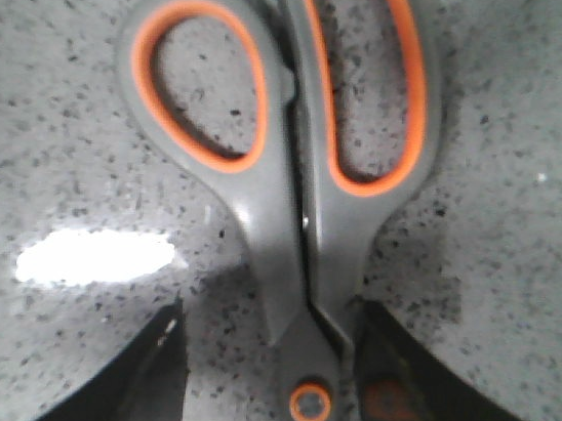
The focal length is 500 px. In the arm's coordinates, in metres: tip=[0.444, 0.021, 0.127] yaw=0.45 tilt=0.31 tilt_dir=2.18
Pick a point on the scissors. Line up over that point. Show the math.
Scissors: pixel (292, 204)
Spot straight below the gripper: (275, 320)
Gap right in the image ≈ 0.006 m
Gap up in the image ≈ 0.030 m
Image right, in the arm's axes = (cos(yaw), sin(yaw)) = (cos(0.45), sin(0.45)) = (0.900, 0.435)
Image up, in the arm's axes = (-sin(yaw), cos(yaw)) = (-0.435, 0.900)
Move = gap right * image right + gap up * image up = 0.006 * (0.900, 0.435) + 0.030 * (-0.435, 0.900) = (-0.008, 0.030) m
New position = tip + move = (0.444, 0.021) + (-0.008, 0.030) = (0.436, 0.051) m
Length of the move = sqrt((-0.008)^2 + 0.030^2) = 0.031 m
Lined up to begin with (within 0.02 m)? 0.031 >= 0.02, so no
